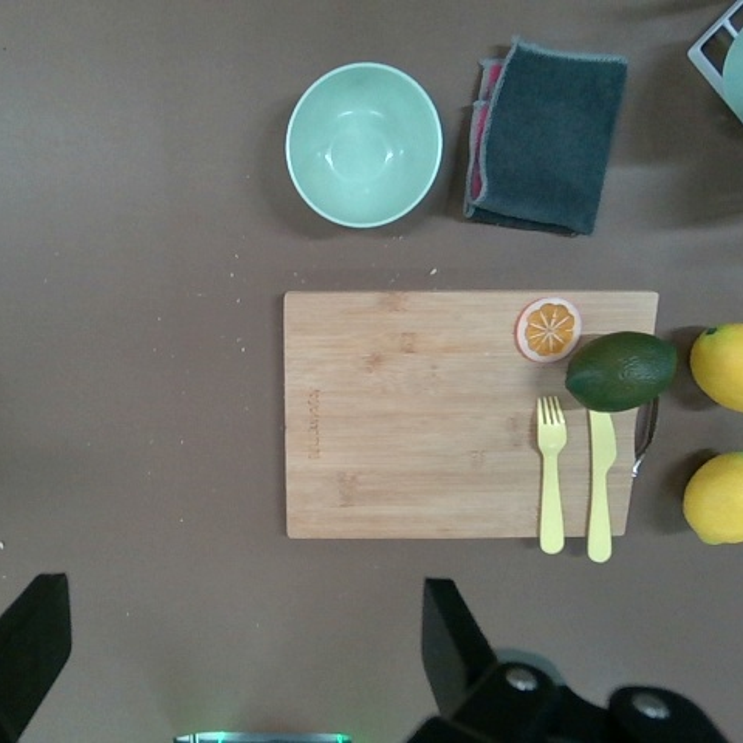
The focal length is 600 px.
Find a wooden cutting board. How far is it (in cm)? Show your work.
Position in the image: (414, 390)
Edge pixels: (470, 291), (470, 536)
Apparent span = 536 - 291 = 245 px
Physical span: about 23.6 cm
Distance = focal length * physical span / apparent span = 600 * 23.6 / 245 = 57.8 cm
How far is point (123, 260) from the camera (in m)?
0.535
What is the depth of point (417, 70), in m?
0.494
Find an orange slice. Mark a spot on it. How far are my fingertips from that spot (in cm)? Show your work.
Where the fingertips would meet: pixel (252, 592), depth: about 16.4 cm
Orange slice: pixel (547, 332), depth: about 52.4 cm
Ahead = object depth - fingertip depth = 52.4 - 16.4 = 36.0 cm
Right of the fingertips: about 23.5 cm
Down from the fingertips: about -9.7 cm
Distance = sqrt(ahead^2 + right^2 + down^2) = sqrt(36.0^2 + 23.5^2 + (-9.7)^2) = 44.1 cm
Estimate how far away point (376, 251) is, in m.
0.529
